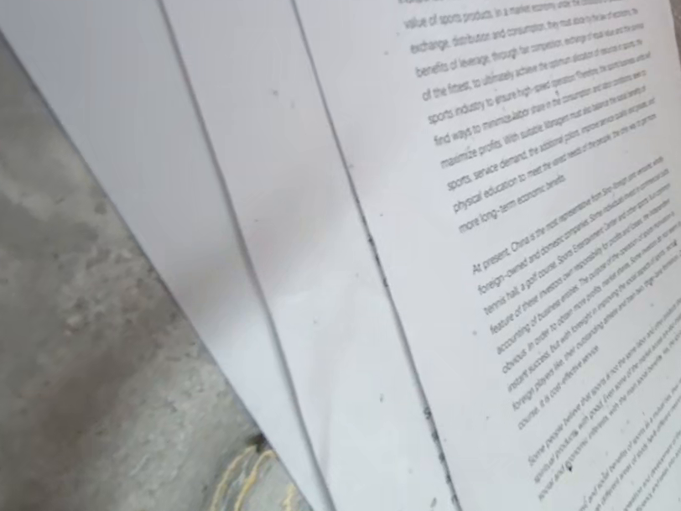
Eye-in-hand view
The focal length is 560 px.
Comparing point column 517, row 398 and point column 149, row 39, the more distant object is point column 517, row 398.
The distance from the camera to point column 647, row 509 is 8.7 inches.
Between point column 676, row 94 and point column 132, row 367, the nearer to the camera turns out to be point column 132, row 367.
